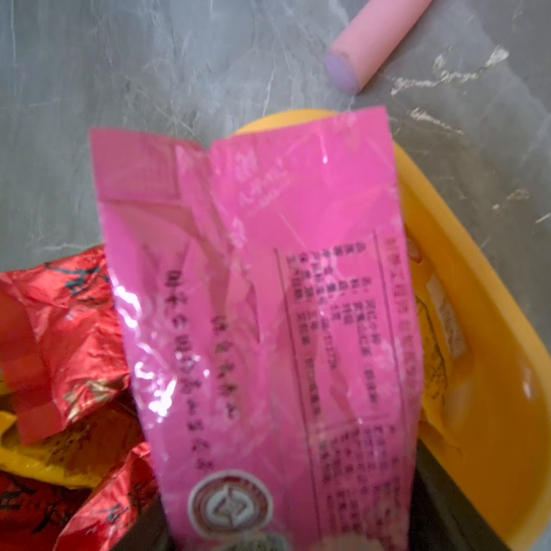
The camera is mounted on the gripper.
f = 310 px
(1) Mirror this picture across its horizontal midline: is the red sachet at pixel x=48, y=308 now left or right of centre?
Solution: left
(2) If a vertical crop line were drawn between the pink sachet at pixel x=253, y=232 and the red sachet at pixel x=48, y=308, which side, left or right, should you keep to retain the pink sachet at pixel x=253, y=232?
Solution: right
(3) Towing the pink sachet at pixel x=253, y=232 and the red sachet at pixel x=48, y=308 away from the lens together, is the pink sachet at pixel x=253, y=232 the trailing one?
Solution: yes
